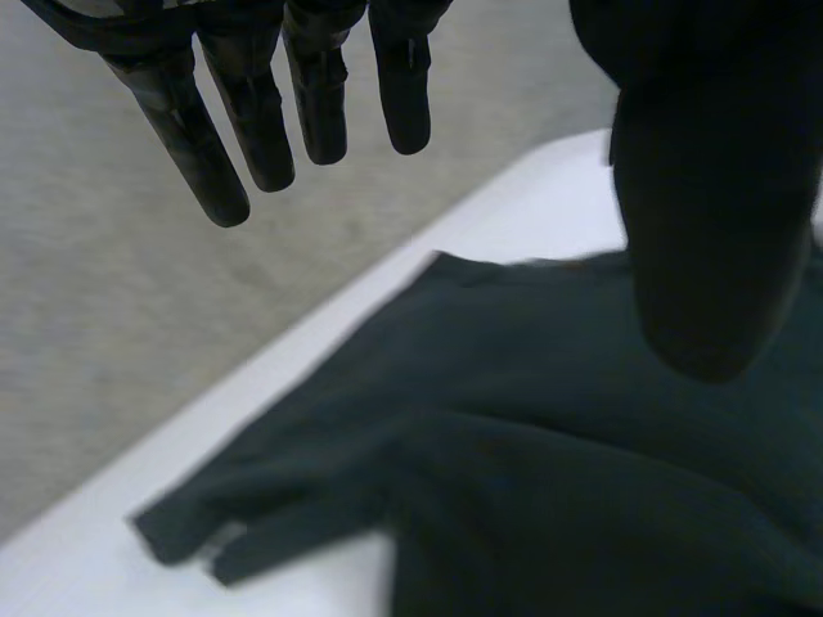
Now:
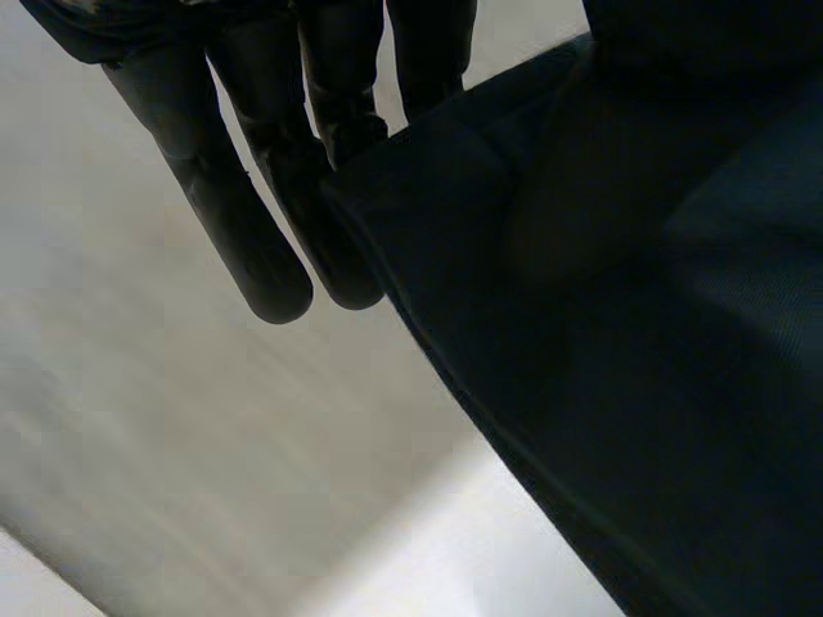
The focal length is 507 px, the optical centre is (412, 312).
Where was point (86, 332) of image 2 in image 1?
out of view
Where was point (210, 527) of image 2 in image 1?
out of view
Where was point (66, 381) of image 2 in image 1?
out of view
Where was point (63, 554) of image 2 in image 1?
out of view
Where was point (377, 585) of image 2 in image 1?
[70, 538]
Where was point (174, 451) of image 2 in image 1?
out of view
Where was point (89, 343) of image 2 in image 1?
out of view
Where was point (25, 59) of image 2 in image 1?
out of view
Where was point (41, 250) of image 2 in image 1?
out of view
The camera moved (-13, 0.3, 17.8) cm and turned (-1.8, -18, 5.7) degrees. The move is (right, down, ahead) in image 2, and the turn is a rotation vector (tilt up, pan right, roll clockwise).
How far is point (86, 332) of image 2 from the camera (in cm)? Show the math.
Same point in image 1: out of view, so can't triangulate
Estimated depth ≈ 50.6 cm
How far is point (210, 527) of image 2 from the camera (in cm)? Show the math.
Same point in image 1: out of view, so can't triangulate
Estimated depth ≈ 55.5 cm
